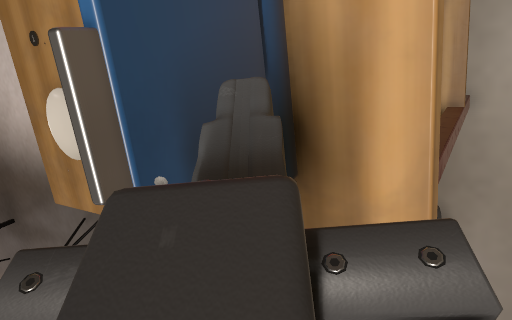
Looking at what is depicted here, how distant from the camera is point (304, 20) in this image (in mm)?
336

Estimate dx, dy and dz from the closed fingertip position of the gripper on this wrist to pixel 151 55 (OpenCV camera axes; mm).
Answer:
(-46, -26, 13)

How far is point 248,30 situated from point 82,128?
165 millimetres

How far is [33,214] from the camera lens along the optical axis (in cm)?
297.4

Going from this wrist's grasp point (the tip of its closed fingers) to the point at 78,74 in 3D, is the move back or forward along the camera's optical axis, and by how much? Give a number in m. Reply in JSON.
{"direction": "back", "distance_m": 0.021}

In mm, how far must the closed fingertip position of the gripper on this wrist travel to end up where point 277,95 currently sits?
188

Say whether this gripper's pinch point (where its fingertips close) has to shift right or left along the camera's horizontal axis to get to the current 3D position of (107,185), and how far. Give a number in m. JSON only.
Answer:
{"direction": "left", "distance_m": 0.058}

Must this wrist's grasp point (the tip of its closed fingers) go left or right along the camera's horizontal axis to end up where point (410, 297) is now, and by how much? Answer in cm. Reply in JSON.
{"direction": "right", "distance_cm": 3.0}

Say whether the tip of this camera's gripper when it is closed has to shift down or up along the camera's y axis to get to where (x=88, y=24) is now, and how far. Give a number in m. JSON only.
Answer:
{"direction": "up", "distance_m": 0.031}

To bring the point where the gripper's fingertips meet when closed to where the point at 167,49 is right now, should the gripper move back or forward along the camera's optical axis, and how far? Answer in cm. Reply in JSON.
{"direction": "forward", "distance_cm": 2.4}

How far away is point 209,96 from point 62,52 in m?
0.097

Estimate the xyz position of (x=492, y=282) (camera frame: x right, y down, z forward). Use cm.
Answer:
(76.3, 39.5, 116.3)

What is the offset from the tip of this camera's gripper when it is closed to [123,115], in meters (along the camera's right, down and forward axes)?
(-0.053, 0.004, -0.002)

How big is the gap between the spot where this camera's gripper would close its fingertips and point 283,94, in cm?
19.8

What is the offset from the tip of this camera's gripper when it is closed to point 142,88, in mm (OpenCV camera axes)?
(-48, -9, 7)

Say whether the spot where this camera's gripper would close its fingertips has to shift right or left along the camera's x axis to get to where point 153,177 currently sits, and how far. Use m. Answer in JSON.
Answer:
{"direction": "left", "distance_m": 0.045}

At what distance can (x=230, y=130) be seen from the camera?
0.120m

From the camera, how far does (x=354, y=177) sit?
0.356 m

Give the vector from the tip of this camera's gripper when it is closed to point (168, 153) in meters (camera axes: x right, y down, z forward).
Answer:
(-0.041, 0.020, 0.025)

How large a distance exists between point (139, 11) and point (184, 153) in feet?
0.237
